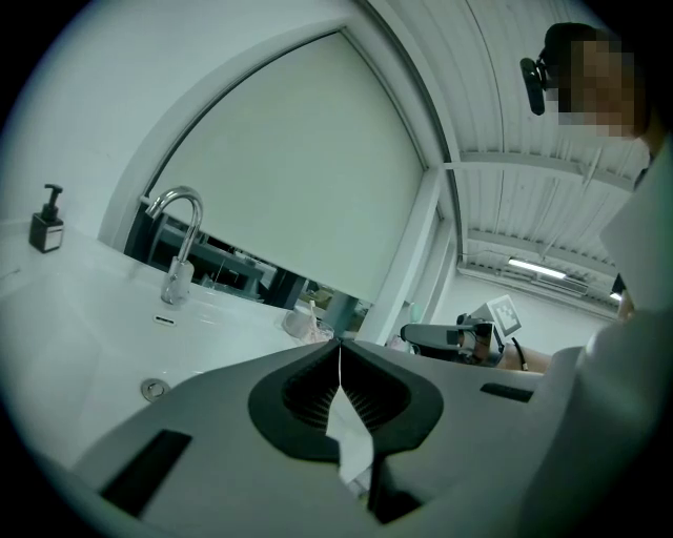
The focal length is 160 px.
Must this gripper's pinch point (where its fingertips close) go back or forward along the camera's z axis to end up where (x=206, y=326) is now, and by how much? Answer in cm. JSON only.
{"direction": "forward", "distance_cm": 19.1}

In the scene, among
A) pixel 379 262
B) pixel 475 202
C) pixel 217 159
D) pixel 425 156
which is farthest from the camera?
pixel 475 202

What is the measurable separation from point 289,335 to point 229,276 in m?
0.887

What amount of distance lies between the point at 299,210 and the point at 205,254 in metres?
0.753

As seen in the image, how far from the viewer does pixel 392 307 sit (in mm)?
1287

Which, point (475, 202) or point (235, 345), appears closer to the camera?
point (235, 345)

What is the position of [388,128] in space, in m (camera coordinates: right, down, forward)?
(0.403, -1.097, 0.977)

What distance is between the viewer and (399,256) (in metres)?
1.400

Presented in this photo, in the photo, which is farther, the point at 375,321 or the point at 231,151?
the point at 375,321

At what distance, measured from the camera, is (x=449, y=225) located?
2.136 m

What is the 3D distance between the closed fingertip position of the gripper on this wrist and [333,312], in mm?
1569

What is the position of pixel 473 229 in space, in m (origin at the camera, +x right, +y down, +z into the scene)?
(2.603, -0.733, 2.435)

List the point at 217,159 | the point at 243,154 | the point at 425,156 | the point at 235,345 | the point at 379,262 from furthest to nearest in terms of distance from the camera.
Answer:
the point at 425,156 > the point at 379,262 > the point at 243,154 > the point at 217,159 > the point at 235,345

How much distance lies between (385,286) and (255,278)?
110.3cm

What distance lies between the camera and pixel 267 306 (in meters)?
0.525

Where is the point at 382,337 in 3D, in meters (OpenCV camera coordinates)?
(0.395, 0.615, 1.298)

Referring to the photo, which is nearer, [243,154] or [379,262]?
[243,154]

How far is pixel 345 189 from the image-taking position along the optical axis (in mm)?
853

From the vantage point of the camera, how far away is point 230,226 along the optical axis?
523 mm

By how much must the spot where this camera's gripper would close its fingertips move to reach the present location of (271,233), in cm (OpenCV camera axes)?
(-28.6, -19.9, 53.0)

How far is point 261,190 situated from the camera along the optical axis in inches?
22.24

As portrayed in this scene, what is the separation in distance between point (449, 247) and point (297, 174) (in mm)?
3190

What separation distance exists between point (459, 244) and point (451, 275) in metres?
0.718

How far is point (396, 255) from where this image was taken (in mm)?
1414

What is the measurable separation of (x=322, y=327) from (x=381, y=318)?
91.4 cm

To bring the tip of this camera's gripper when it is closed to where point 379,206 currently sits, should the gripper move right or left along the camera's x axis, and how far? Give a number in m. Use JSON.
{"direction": "right", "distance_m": 0.297}

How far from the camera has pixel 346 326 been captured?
1.675 m
